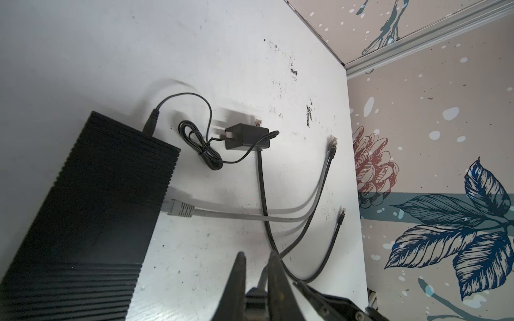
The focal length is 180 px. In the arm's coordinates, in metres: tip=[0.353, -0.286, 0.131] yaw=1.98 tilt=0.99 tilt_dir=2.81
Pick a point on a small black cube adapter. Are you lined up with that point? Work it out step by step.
Small black cube adapter: pixel (248, 137)
Where the gripper would land, going straight down: (166, 231)
Offset right in the image: about 0.070 m
Offset up in the image: about 0.094 m
Image right, in the arm's axes = (cos(yaw), sin(yaw)) = (cos(1.98), sin(1.98)) = (-0.398, 0.917)
Image up, in the arm's axes = (-sin(yaw), cos(yaw)) = (-0.917, -0.398)
Move = offset right * image right + offset up * image up = 0.070 * (-0.398, 0.917) + 0.094 * (-0.917, -0.398) = (-0.114, 0.027) m
New position = tip + move = (0.353, -0.286) + (-0.114, 0.027) = (0.239, -0.259) m
Distance to move = sqrt((-0.114)^2 + 0.027^2) = 0.117 m
Lined up (within 0.02 m)? 0.117 >= 0.02, so no
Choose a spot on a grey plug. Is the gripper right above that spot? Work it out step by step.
Grey plug: pixel (181, 209)
Where the gripper would land, going straight down: (166, 231)
Offset right in the image: about 0.005 m
Offset up in the image: about 0.019 m
Image right, in the arm's axes = (cos(yaw), sin(yaw)) = (cos(1.98), sin(1.98)) = (-0.398, 0.917)
Image up, in the arm's axes = (-sin(yaw), cos(yaw)) = (-0.917, -0.398)
Move = offset right * image right + offset up * image up = 0.005 * (-0.398, 0.917) + 0.019 * (-0.917, -0.398) = (-0.019, -0.003) m
New position = tip + move = (0.353, -0.286) + (-0.019, -0.003) = (0.334, -0.289) m
Distance to move = sqrt((-0.019)^2 + (-0.003)^2) = 0.019 m
Lined up (within 0.02 m)? 0.019 < 0.02, so yes
